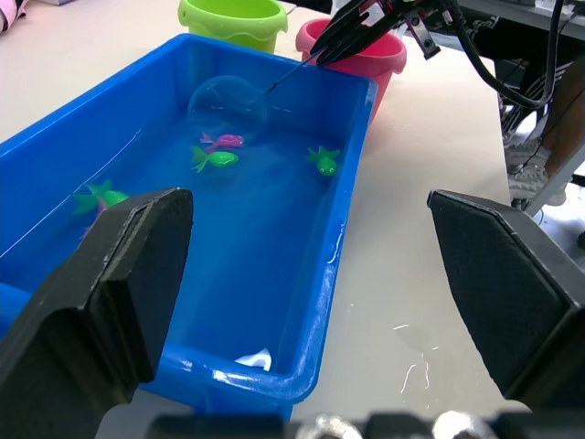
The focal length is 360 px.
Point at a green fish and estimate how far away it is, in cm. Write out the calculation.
Pixel: (222, 159)
Edge pixels: (192, 159), (238, 159)
Size in pixels = 238 − 192 = 46 px
Real size ≈ 4.0 cm
Depth = focal length × real size ÷ size in pixels = 360 × 4.0 ÷ 46 = 31.3 cm
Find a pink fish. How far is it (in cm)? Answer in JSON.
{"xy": [228, 141], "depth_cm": 33.6}
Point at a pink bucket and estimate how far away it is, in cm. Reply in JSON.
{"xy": [382, 59], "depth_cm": 32.0}
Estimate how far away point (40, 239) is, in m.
0.225
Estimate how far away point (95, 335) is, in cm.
5.6
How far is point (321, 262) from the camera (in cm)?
17.8
